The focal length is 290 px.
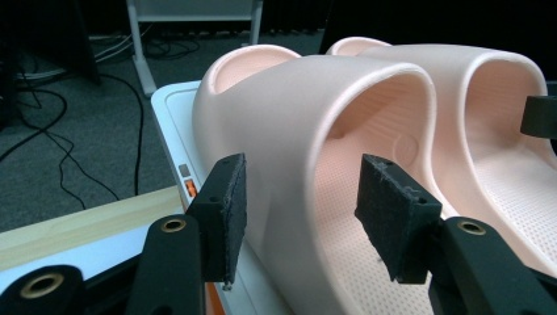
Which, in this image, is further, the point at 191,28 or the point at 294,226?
the point at 191,28

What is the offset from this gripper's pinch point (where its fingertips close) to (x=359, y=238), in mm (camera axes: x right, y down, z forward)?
(25, 27, 7)

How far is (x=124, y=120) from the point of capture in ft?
4.519

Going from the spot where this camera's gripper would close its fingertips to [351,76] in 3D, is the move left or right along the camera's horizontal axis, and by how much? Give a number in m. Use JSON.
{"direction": "right", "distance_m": 0.019}

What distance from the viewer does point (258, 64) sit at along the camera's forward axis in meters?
0.205

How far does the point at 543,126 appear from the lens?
16.3cm

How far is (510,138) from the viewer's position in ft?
0.626

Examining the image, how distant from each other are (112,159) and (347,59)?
4.291 ft

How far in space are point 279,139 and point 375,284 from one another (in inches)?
2.55

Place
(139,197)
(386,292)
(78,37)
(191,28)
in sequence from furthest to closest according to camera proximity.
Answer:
1. (191,28)
2. (78,37)
3. (139,197)
4. (386,292)

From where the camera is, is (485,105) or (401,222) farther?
(485,105)

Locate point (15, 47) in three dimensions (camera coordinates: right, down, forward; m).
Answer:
(-1.314, -0.549, 1.415)

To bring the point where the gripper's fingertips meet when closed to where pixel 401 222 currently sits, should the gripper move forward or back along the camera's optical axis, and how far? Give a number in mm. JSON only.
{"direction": "back", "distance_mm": 41}

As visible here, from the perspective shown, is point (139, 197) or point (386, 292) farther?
point (139, 197)

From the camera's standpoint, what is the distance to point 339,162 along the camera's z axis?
16.6 centimetres

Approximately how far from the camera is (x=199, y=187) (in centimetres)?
15.6

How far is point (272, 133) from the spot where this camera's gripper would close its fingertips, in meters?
0.021

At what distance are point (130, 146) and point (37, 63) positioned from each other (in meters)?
0.839

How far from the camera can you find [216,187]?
0.078 m

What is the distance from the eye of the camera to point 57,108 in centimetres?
134.5

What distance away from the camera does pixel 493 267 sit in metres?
0.054

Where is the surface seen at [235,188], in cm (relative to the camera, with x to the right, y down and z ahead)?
(-1.2, 0.9, 8.3)

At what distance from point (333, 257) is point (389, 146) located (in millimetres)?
76

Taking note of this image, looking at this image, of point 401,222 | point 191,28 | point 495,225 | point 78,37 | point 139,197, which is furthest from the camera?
point 191,28

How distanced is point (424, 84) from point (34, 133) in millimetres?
1562

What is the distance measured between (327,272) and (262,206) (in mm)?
36

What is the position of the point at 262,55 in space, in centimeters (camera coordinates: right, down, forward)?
(-1.2, -7.3, 20.5)
